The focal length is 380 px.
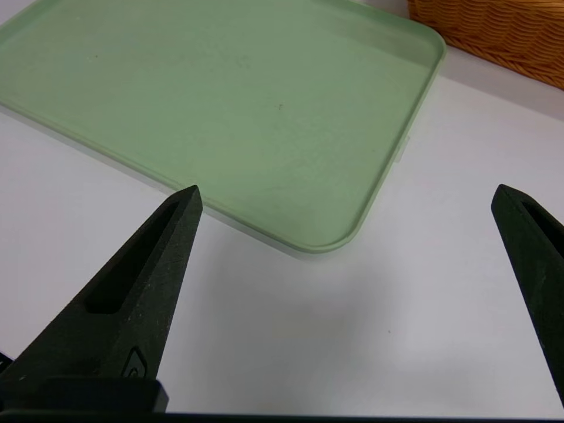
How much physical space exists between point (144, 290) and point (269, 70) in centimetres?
31.4

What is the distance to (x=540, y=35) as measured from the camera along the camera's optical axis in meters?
0.301

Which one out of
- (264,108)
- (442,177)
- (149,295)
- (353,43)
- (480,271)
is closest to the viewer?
(149,295)

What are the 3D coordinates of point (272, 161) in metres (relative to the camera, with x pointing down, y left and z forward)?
(-0.040, 0.007, 0.308)

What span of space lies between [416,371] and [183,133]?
25.2 cm

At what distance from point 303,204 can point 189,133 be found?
0.115m

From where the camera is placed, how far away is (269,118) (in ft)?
1.079

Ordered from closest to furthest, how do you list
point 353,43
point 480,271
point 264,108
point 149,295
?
point 149,295, point 480,271, point 264,108, point 353,43

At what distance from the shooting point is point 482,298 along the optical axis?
0.822 ft

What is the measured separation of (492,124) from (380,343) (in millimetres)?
218

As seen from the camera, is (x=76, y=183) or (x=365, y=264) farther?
(x=76, y=183)

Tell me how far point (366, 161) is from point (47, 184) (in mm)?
250

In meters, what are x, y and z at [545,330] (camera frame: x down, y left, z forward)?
(0.028, -0.061, 0.083)

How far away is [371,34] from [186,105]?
0.195 meters

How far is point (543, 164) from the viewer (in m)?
0.300

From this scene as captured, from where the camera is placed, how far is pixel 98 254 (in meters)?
0.279

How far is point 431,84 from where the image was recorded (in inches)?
13.50

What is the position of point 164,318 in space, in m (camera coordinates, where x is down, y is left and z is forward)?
(0.024, 0.027, 0.089)

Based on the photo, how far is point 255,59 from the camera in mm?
363

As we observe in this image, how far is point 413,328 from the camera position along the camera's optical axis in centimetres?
24.4

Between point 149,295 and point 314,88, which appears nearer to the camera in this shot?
point 149,295

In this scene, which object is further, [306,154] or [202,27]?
[202,27]

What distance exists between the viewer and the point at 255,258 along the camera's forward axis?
10.71 inches
